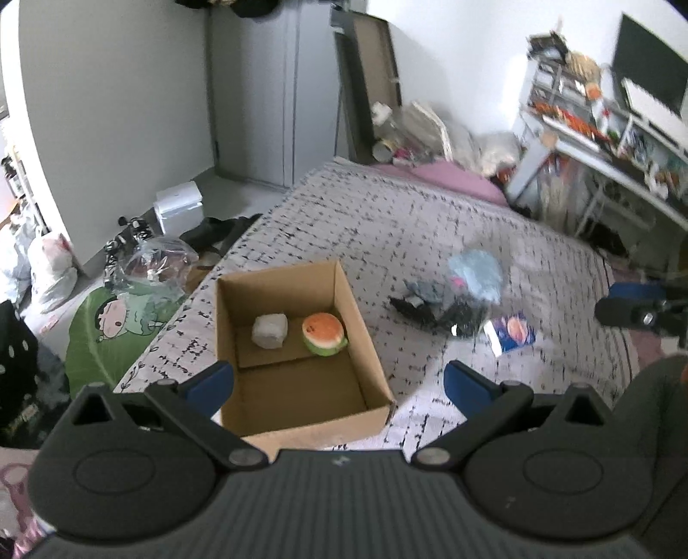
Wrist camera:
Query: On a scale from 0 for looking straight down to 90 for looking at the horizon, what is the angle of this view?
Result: 45°.
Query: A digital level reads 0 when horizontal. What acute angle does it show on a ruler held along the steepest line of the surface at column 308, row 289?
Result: 84°.
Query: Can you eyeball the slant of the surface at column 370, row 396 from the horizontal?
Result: 88°.
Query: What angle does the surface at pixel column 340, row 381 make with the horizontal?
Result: 2°.
